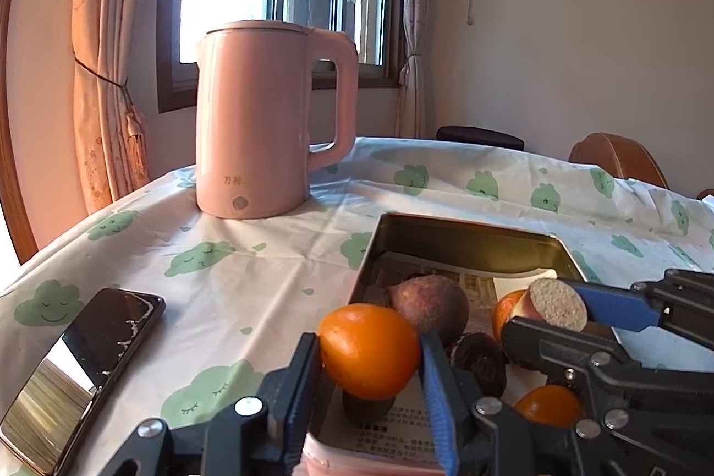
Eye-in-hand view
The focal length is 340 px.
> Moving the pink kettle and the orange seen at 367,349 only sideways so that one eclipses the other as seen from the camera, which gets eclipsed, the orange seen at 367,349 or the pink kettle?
the pink kettle
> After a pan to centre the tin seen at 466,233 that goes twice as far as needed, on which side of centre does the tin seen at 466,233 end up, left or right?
left
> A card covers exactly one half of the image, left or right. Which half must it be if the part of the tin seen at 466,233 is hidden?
right
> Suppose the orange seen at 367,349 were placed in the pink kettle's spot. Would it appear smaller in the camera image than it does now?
yes
